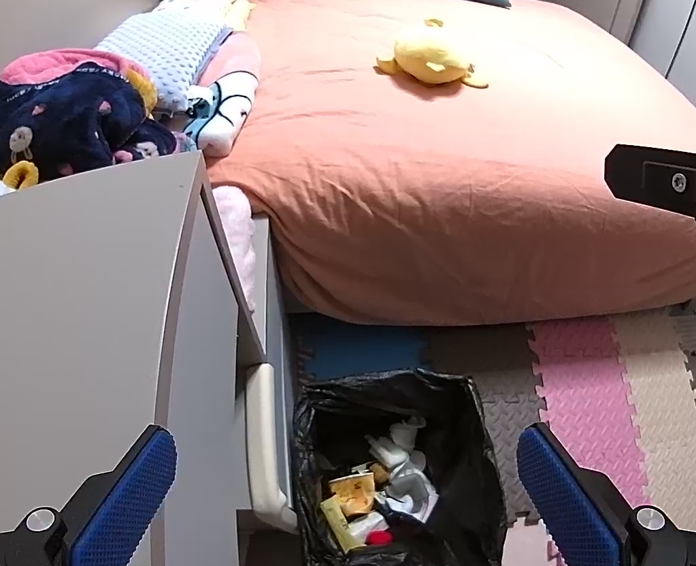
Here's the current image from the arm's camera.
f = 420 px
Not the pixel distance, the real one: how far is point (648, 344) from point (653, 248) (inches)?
Roughly 14.9 inches
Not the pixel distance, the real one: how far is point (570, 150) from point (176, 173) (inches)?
Roughly 33.1 inches
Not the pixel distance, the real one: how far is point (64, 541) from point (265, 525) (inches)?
Roughly 22.4 inches
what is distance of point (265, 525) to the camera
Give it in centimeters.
Roughly 53.4 centimeters
